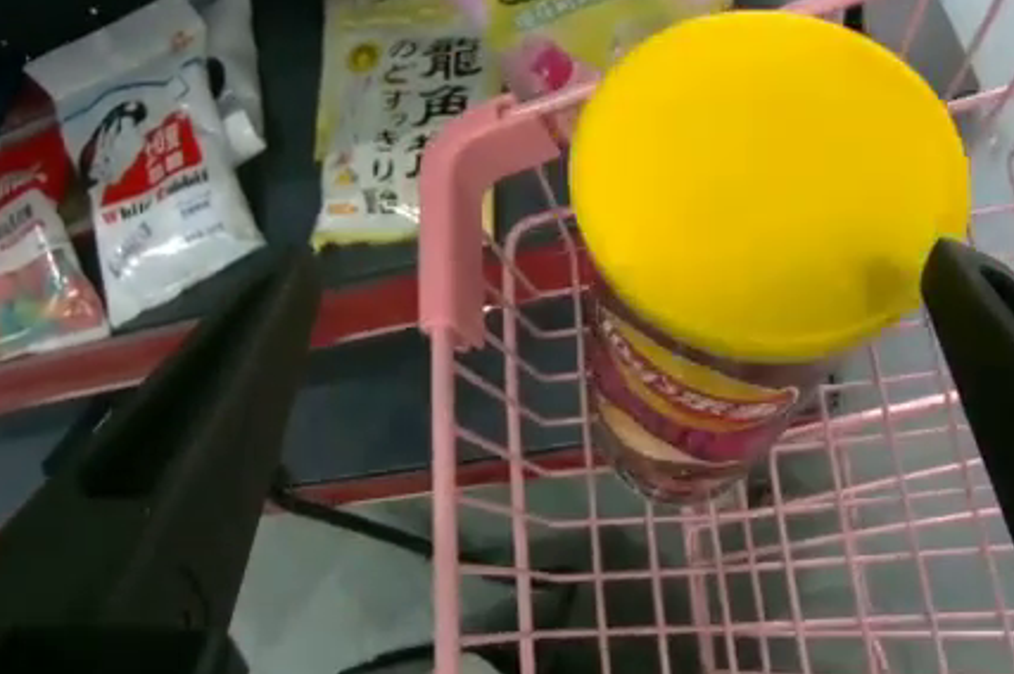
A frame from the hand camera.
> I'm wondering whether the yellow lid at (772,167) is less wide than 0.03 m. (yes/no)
No
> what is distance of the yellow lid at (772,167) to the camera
Somewhere near 12.5 cm.
